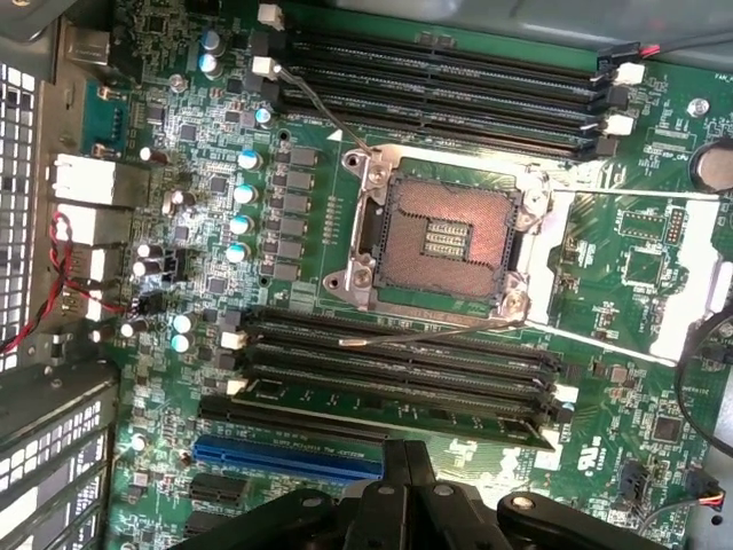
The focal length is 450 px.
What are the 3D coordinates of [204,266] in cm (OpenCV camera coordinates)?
(-7.6, -0.7, 21.1)

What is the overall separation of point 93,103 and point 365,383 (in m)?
0.17

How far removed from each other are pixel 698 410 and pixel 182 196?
262mm

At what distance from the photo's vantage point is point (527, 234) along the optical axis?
7.91 inches

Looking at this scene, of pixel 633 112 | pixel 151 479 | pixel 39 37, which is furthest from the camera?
pixel 151 479

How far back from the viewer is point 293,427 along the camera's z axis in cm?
21.0

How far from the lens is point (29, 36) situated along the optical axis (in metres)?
0.15

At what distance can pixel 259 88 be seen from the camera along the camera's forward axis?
0.20m

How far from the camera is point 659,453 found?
0.714ft

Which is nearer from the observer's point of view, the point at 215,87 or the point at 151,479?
the point at 215,87

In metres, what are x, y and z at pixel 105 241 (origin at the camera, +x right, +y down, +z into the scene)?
(-0.111, -0.017, 0.192)

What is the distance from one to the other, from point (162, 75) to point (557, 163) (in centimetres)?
18.3

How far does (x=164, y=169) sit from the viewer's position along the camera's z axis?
20.6 cm

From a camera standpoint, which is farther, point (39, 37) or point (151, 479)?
point (151, 479)

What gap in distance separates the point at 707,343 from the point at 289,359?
0.20 m

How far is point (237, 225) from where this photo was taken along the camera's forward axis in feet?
0.66

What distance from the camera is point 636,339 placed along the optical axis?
21.1 centimetres

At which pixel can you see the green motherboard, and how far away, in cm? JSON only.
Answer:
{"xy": [641, 276], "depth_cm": 20.8}
